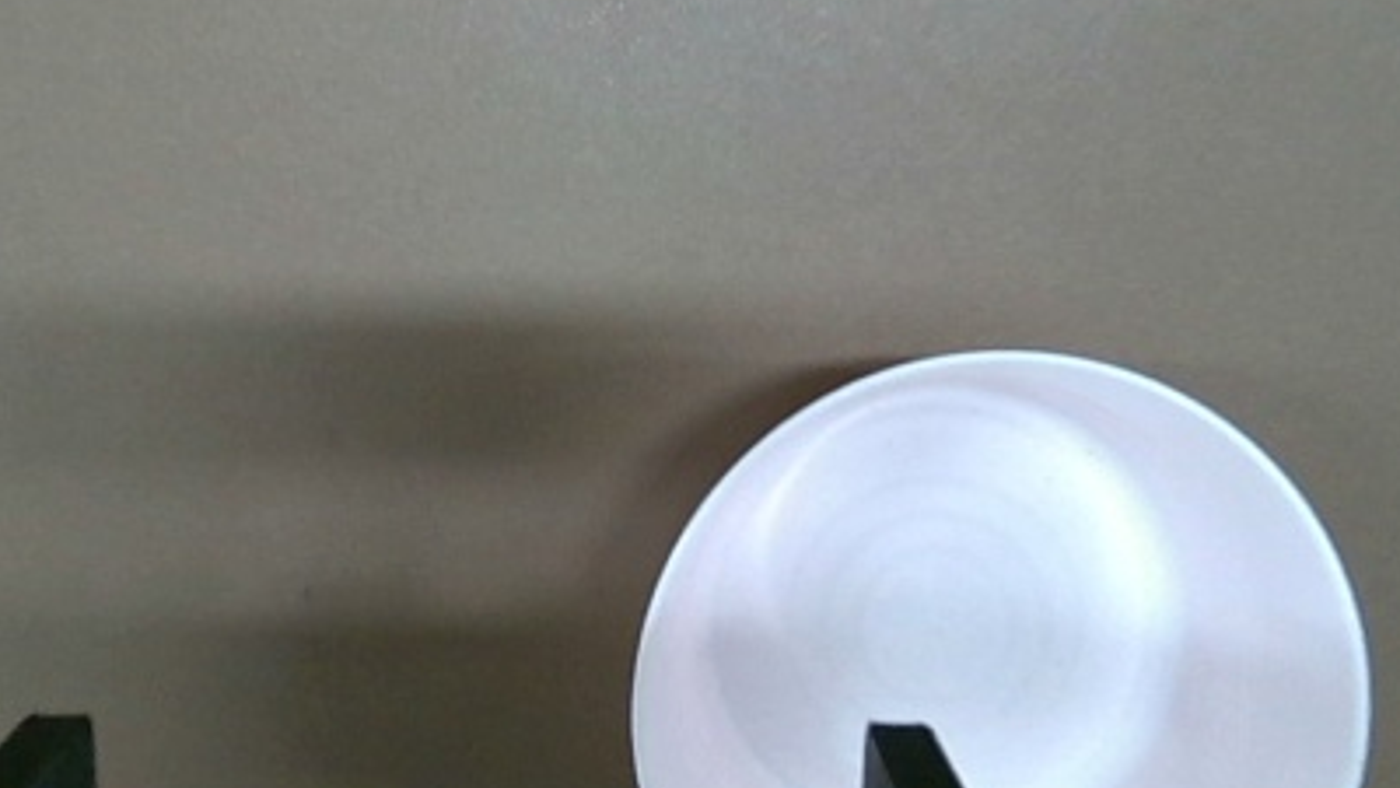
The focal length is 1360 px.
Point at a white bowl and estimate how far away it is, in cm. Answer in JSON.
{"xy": [1027, 555], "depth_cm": 25.8}
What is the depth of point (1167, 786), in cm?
24.7
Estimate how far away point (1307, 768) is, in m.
0.223
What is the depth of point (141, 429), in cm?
26.0
